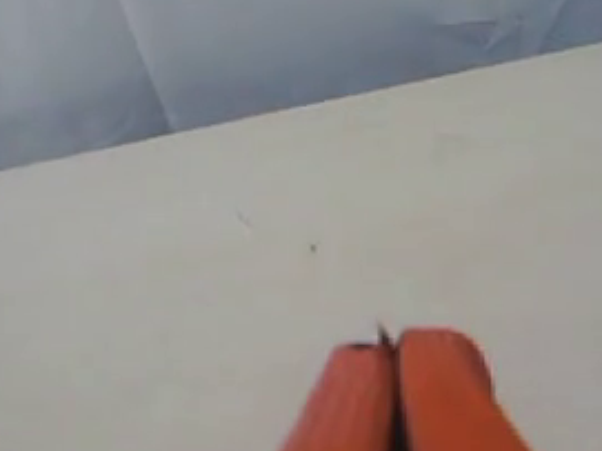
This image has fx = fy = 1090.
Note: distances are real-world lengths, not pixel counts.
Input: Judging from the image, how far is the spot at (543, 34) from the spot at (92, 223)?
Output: Around 325 mm.
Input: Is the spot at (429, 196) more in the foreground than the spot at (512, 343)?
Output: No.
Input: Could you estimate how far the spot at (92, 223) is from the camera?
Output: Around 653 mm.
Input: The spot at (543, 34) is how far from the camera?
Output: Around 735 mm.
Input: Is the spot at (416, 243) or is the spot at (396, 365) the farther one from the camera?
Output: The spot at (416, 243).
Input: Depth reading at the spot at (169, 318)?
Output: Around 541 mm.
